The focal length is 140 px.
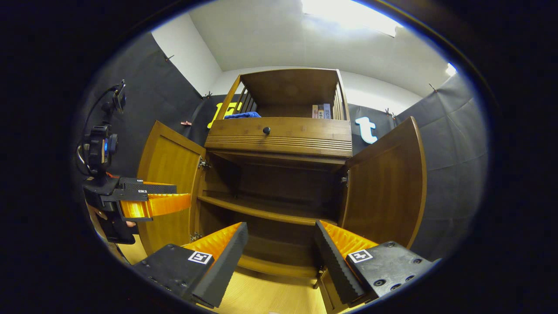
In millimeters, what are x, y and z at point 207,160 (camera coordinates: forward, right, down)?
(564, -323, 2)

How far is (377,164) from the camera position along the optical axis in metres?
0.235

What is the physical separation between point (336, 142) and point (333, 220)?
12.11 inches

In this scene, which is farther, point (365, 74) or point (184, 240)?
point (365, 74)

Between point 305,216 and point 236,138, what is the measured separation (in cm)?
42.0

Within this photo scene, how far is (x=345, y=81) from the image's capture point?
1.687 m

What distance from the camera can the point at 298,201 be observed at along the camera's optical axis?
0.751 meters

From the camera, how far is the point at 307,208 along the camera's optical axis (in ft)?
2.261

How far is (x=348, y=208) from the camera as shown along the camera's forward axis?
0.337 meters

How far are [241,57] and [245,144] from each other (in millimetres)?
2410

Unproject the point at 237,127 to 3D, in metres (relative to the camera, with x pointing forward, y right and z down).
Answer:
(0.526, -0.169, -0.151)

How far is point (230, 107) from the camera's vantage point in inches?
44.23

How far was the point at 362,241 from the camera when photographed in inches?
3.20

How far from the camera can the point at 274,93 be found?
88.8 centimetres

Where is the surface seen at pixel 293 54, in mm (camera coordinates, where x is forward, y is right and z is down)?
(1603, 206, -1902)

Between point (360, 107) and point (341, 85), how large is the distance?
0.772 meters

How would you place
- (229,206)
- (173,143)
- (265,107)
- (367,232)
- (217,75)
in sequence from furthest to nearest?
(217,75) > (265,107) > (229,206) > (173,143) > (367,232)

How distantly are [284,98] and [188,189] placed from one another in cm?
88.2

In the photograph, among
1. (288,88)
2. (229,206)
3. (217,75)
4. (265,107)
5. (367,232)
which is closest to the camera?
(367,232)

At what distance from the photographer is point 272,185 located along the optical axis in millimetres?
811

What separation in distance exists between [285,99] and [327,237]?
101.6 cm

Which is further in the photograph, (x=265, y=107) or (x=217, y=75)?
(x=217, y=75)

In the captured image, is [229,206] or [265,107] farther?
[265,107]
